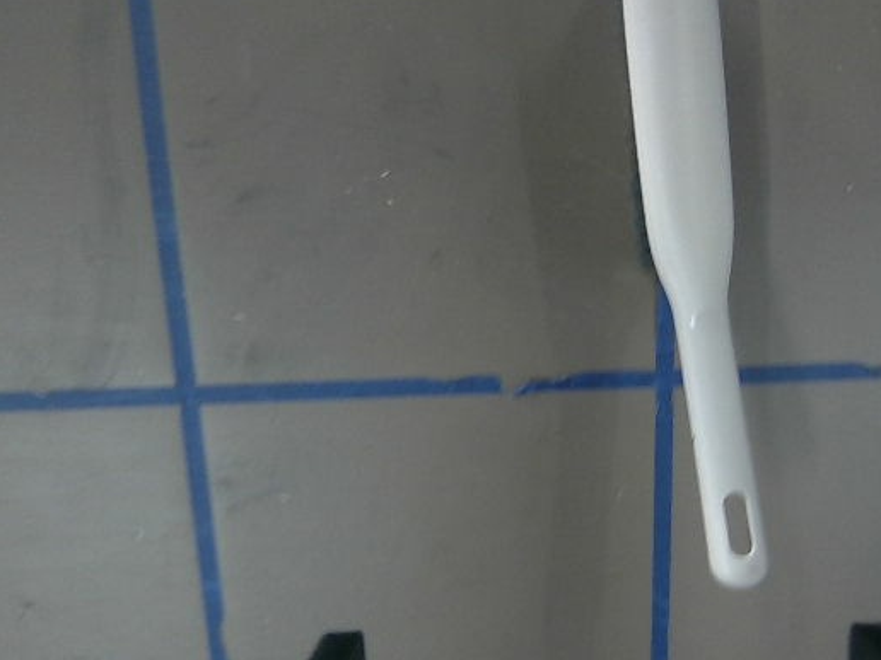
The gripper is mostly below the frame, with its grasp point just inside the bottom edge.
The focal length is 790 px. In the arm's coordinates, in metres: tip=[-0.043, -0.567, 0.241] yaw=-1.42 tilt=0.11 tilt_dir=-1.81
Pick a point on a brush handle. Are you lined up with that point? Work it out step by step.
Brush handle: at (729, 503)
Spot straight below the gripper: (523, 406)
Gap right in the image ≈ 0.087 m
Gap up in the image ≈ -0.035 m
Image right, in the arm's axes = (cos(yaw), sin(yaw)) = (cos(-1.42), sin(-1.42)) = (0.150, -0.989)
Image up, in the arm's axes = (-sin(yaw), cos(yaw)) = (0.989, 0.150)
Move = gap right * image right + gap up * image up = 0.087 * (0.150, -0.989) + (-0.035) * (0.989, 0.150) = (-0.022, -0.091) m
Goal = tip + move = (-0.043, -0.567) + (-0.022, -0.091) = (-0.065, -0.658) m
Distance to move = sqrt((-0.022)^2 + (-0.091)^2) = 0.094 m
Lined up (within 0.02 m)? 0.094 >= 0.02, so no
